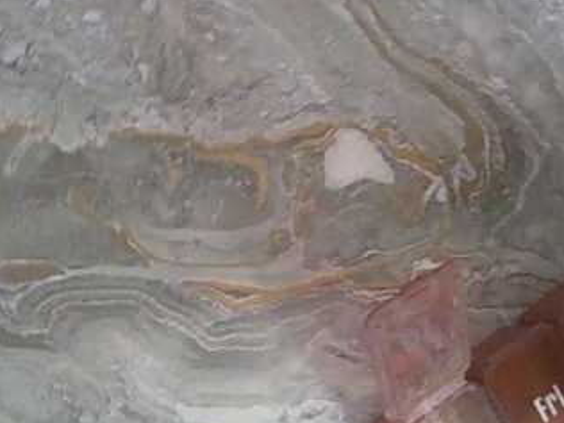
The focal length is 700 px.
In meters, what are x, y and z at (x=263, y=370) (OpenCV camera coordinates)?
(-0.005, 0.043, 0.188)

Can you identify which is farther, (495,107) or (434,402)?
(495,107)

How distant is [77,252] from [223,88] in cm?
6.0

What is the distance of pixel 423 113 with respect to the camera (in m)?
0.21

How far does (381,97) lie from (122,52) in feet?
0.25

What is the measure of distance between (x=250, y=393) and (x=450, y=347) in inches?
2.12

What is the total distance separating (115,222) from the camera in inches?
7.16

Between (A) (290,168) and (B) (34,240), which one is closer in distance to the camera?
(B) (34,240)

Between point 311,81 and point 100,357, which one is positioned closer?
point 100,357

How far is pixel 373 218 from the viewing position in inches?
8.02

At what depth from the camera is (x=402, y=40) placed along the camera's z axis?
21.4 centimetres

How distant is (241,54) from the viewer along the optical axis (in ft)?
0.65

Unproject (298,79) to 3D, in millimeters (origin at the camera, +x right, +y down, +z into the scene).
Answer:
(5, -38, 202)

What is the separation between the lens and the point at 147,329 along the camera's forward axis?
18.1 cm

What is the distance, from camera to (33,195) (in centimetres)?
17.7

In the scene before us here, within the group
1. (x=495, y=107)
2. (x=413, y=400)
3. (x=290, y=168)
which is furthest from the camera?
(x=495, y=107)

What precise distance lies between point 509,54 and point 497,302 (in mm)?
80

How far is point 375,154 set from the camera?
207mm

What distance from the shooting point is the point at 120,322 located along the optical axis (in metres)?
0.18

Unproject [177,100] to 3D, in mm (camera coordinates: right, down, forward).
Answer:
(-28, -30, 191)

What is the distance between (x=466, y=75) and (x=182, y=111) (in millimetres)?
91

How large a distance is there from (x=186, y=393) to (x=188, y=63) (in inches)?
3.49

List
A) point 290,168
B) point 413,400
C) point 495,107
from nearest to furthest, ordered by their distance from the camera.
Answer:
point 413,400
point 290,168
point 495,107
